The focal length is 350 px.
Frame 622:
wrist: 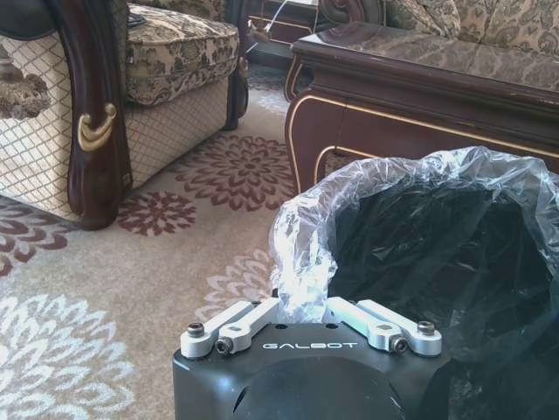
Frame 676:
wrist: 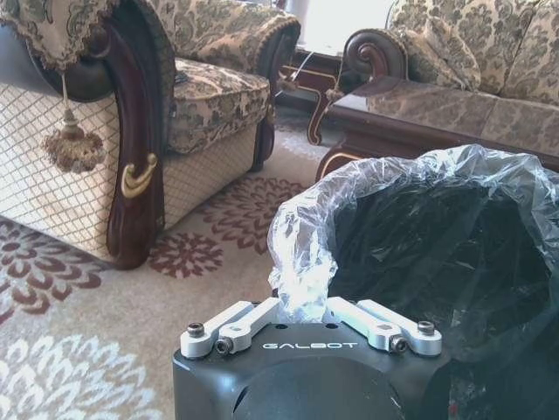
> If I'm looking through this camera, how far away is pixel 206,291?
I'd say 89.5 centimetres.
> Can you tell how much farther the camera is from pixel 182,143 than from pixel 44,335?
Approximately 19.2 centimetres.
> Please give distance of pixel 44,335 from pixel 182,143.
Straight line: 52.9 centimetres.
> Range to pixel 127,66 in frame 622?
77.9 centimetres.
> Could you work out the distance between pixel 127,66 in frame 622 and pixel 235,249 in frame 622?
Approximately 50.3 centimetres.
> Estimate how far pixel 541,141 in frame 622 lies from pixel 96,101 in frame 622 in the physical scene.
Straight line: 86.4 centimetres.
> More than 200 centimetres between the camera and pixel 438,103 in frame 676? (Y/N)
N.
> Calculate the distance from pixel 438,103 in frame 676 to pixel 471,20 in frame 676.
That's roughly 143.9 centimetres.
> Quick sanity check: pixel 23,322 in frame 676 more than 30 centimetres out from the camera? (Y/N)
Y.
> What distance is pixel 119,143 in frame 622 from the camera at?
Estimated at 83.9 centimetres.
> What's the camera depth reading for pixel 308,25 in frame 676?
Depth: 249.9 centimetres.
